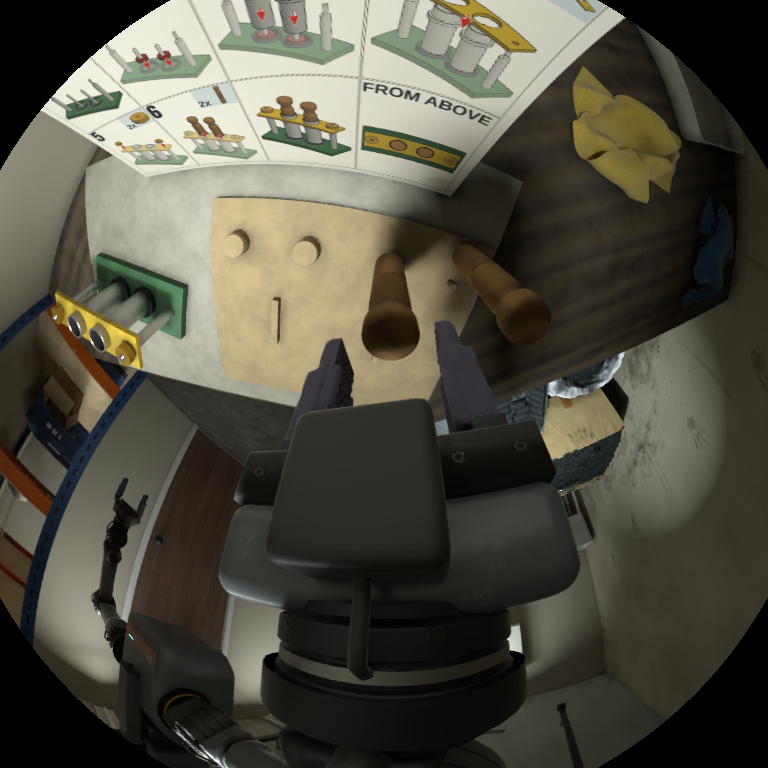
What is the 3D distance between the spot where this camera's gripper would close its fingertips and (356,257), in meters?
0.190

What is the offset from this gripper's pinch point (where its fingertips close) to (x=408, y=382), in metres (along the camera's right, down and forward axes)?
(0.034, 0.018, 0.262)

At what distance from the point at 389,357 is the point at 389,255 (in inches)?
6.34

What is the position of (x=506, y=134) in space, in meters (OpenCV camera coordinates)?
(0.140, -0.285, 0.183)

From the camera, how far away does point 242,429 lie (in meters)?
1.839

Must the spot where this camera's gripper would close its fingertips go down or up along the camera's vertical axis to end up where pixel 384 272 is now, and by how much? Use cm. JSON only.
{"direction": "up", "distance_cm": 8.0}

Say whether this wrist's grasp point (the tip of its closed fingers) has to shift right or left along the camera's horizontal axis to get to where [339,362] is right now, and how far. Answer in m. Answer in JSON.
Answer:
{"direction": "left", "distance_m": 0.028}

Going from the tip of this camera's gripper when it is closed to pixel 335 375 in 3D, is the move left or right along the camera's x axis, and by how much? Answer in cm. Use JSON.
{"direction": "left", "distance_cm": 2.8}

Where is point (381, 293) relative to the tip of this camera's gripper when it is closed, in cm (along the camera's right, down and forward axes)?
(-0.6, -4.6, 3.2)

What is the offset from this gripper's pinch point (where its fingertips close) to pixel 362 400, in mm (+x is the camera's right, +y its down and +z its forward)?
(-41, 49, 289)

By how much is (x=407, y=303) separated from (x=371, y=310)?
0.038 metres

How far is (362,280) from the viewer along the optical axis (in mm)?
310

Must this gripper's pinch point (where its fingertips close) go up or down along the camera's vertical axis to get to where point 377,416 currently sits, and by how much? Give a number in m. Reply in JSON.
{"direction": "down", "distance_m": 0.028}

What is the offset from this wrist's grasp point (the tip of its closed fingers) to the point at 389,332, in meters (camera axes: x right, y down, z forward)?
(-0.001, -0.011, 0.006)

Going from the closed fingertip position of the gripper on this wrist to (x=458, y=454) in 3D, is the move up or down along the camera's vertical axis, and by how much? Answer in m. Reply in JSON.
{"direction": "down", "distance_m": 0.040}

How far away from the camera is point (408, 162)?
0.192 m

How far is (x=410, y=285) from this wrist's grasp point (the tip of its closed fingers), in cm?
19.0

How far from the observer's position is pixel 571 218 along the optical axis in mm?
239

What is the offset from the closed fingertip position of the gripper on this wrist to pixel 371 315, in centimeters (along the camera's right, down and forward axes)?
(-1.2, -2.1, 0.3)
